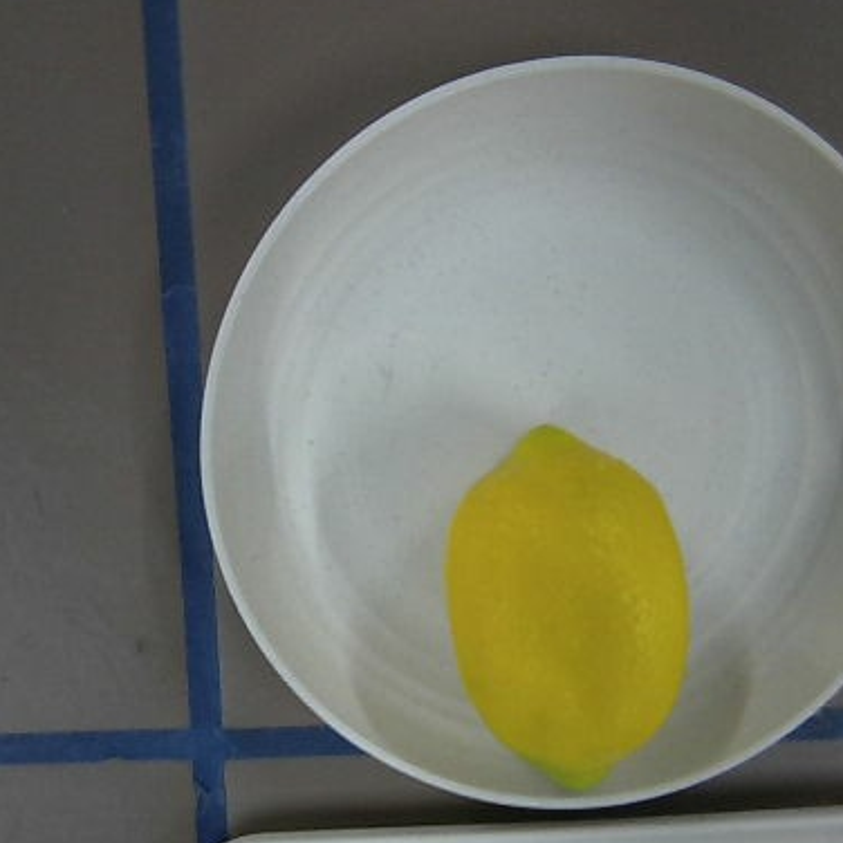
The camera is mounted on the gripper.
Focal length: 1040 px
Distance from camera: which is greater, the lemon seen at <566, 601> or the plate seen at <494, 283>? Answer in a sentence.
Ranking the lemon seen at <566, 601> and the plate seen at <494, 283> by depth, the farther comes out as the plate.

